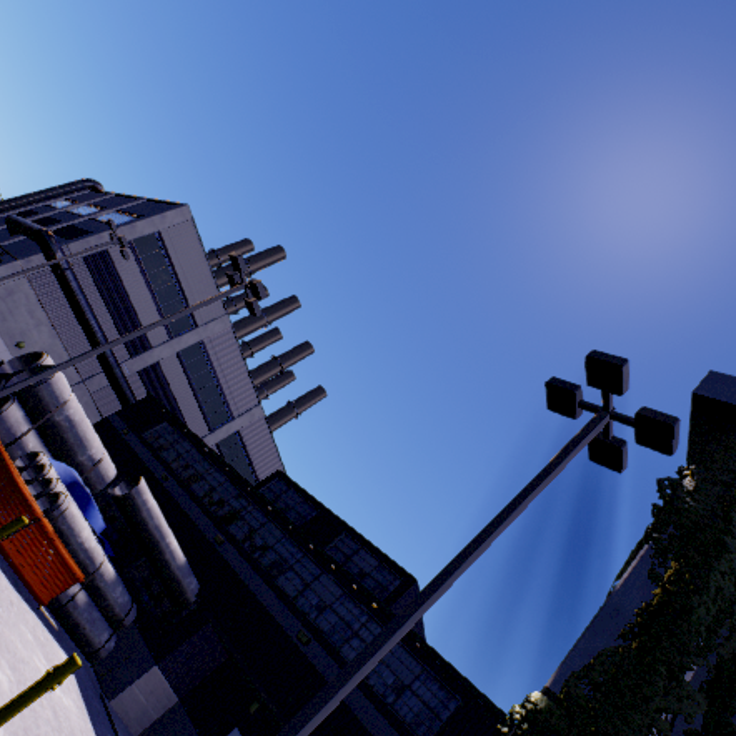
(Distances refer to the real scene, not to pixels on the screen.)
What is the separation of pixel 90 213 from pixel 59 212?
7.52 m

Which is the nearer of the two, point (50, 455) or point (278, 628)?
point (278, 628)

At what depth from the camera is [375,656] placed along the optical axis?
6856 mm

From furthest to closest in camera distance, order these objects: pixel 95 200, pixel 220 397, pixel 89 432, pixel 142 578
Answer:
1. pixel 95 200
2. pixel 220 397
3. pixel 89 432
4. pixel 142 578

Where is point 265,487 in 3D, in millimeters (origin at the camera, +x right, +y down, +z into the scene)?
(-5362, 6189, 29232)

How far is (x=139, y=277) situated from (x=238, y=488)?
56.1 feet

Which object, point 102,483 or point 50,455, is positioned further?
point 102,483

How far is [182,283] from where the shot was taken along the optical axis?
119 feet

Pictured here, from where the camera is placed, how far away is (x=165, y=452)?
28705 mm

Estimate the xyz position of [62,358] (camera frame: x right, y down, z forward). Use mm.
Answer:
(-18249, -718, 33038)

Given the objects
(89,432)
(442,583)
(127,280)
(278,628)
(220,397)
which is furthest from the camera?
(220,397)

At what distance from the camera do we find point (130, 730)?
1840cm

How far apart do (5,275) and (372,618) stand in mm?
26598

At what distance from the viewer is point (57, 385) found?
2190cm

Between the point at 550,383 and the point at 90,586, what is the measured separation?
16334 mm

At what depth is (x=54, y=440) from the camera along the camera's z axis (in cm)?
2233

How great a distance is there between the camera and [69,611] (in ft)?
57.5

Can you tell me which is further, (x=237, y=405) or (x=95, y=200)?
(x=95, y=200)

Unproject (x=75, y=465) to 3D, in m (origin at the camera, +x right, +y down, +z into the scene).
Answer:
(-12.04, 3.91, 23.12)

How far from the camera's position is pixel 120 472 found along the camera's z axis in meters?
27.8

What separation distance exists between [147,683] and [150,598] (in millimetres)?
3134

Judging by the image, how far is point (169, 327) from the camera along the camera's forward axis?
36471 millimetres

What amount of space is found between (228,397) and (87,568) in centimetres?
2335
